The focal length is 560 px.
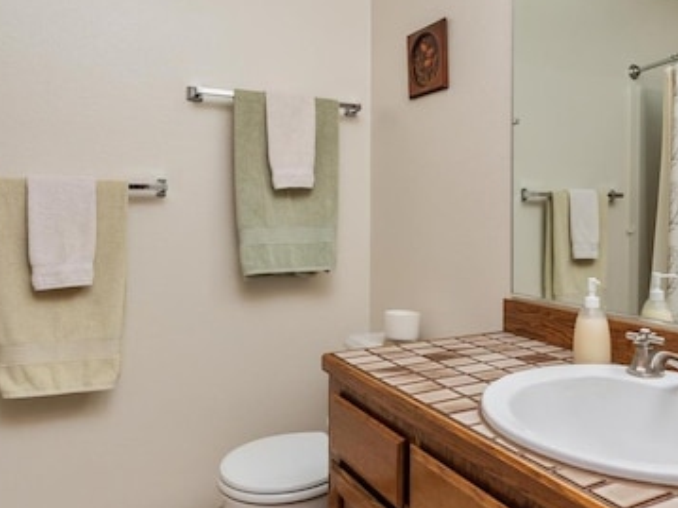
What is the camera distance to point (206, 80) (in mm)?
1937

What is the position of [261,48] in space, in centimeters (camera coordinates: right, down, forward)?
(-28, -75, 201)

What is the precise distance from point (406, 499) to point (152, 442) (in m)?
1.23

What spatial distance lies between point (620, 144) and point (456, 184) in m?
0.57

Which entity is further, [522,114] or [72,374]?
[72,374]

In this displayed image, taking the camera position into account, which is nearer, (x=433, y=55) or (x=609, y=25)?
(x=609, y=25)

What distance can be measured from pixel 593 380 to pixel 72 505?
1651 mm

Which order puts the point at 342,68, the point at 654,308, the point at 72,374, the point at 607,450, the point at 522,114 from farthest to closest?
the point at 342,68, the point at 72,374, the point at 522,114, the point at 654,308, the point at 607,450

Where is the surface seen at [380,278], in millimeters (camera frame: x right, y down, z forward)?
(167, 92, 2183)

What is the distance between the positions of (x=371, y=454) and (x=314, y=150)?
3.99 feet

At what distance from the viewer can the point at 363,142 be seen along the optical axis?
2.21 metres

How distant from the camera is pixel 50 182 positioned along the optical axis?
171 centimetres

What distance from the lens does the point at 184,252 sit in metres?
1.95

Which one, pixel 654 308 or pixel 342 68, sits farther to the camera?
pixel 342 68

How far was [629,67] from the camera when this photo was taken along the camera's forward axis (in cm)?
122

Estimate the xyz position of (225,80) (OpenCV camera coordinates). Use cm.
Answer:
(-39, -61, 196)

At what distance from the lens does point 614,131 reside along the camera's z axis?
1.27m

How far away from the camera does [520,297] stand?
1.54 m

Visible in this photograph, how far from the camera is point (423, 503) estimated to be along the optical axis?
93cm

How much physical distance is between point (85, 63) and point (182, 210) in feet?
1.80

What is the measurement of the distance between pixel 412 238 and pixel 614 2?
970 mm

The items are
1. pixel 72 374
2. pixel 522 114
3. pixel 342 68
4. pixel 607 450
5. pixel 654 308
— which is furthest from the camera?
pixel 342 68

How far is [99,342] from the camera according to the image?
1791 millimetres
